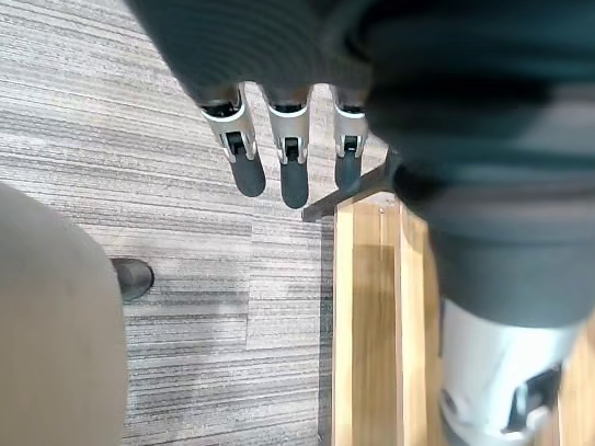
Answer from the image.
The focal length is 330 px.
- Which one's further back, the spot at (542, 107) or the spot at (179, 374)?
- The spot at (179, 374).
- What distance separates the spot at (536, 298) from the camera? Round it.
- 0.05 m.
- Tell me how far it is between the spot at (536, 298) and the spot at (542, 107). Round it.
- 0.03 m.
- Depth reading at the spot at (253, 328)? Round it.
- 0.53 m.
- Tell me the distance between the camera and the spot at (147, 316). Round it.
- 0.48 m.
- Let me know the depth of the spot at (558, 262). Round it.
- 0.05 m.
- Give me the range from the camera to the spot at (184, 318). Round it.
- 0.50 m.
